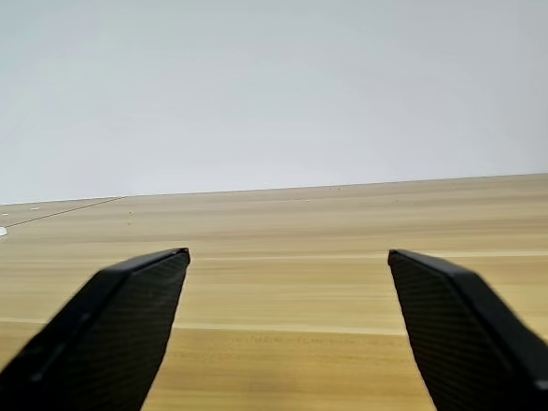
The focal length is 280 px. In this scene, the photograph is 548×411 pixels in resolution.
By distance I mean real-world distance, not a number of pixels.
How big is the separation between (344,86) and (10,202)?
82.3 centimetres

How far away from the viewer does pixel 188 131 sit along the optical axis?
60.7 centimetres

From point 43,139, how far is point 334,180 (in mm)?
650

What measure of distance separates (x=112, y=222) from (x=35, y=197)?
34.1 cm

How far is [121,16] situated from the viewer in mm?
570

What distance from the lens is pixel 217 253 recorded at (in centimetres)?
33.4

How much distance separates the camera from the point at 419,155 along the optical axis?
567 mm

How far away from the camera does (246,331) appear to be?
0.645ft

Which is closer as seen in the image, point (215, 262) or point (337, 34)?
point (215, 262)

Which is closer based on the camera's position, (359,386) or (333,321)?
(359,386)

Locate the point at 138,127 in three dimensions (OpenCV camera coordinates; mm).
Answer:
(-286, -164, 620)

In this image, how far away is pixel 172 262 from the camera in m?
0.090

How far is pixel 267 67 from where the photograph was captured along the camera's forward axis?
0.558m

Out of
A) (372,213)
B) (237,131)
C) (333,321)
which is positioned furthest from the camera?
(237,131)

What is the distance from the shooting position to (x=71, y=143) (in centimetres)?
64.9

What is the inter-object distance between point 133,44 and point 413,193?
0.609 m

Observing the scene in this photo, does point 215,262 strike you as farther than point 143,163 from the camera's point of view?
No

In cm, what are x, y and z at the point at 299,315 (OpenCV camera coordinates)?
(1.9, 8.3, 20.9)

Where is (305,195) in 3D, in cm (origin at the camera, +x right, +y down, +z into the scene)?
(6.4, -1.9, 56.9)

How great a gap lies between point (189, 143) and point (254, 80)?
7.32 inches

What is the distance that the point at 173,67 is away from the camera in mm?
580

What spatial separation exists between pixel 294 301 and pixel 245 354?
0.215 feet

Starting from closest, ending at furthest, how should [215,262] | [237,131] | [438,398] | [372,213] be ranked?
[438,398] < [215,262] < [372,213] < [237,131]
